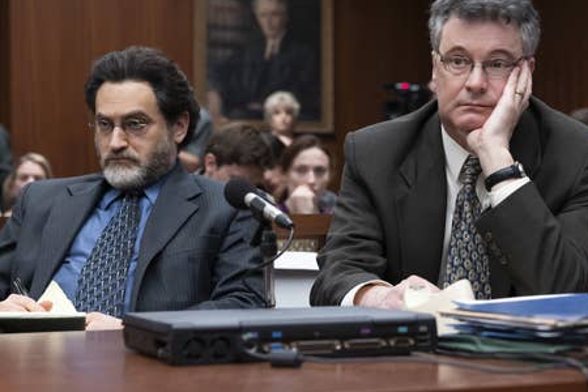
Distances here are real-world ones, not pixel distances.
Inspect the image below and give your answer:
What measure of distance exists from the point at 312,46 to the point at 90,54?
1896 millimetres

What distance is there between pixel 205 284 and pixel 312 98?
8194 mm

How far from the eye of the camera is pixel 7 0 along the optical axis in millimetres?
10449

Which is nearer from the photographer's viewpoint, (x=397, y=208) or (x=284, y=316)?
(x=284, y=316)

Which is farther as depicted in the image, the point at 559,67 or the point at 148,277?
the point at 559,67

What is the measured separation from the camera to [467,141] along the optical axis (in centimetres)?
259

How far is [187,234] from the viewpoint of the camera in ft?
10.1

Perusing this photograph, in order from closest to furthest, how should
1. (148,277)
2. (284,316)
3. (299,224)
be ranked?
(284,316) → (148,277) → (299,224)

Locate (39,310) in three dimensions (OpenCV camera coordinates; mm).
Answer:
(-522, 235, 2733)

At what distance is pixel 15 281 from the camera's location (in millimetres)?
3085

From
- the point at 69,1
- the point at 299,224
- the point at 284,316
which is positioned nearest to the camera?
the point at 284,316

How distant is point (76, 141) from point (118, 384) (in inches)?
363

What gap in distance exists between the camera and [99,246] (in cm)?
310

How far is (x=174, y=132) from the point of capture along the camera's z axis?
3360 mm

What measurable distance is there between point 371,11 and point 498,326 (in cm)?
988

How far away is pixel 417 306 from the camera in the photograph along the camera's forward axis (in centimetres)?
203

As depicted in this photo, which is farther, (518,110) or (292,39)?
(292,39)

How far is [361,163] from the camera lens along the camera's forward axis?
267cm

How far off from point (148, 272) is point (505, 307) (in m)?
1.38

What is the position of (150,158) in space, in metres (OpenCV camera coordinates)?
(-0.35, -0.09, 3.25)

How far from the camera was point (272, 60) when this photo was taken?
11.0 meters

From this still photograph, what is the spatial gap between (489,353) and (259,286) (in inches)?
55.0

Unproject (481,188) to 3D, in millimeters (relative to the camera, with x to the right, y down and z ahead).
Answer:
(366, -14, 2595)
